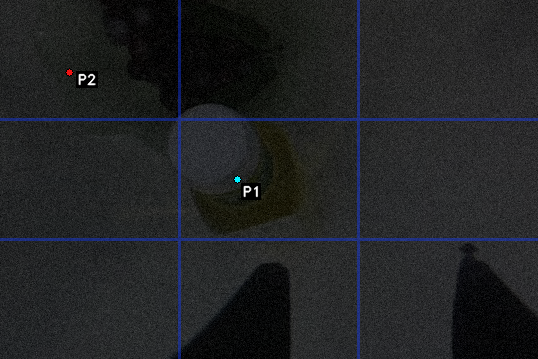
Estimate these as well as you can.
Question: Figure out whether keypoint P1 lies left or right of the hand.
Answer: Pretty sure it's left.

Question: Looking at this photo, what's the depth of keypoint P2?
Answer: Approximately 46.8 cm.

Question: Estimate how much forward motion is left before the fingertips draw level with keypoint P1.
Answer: Around 16.9 cm forward.

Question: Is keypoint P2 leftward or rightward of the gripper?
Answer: left

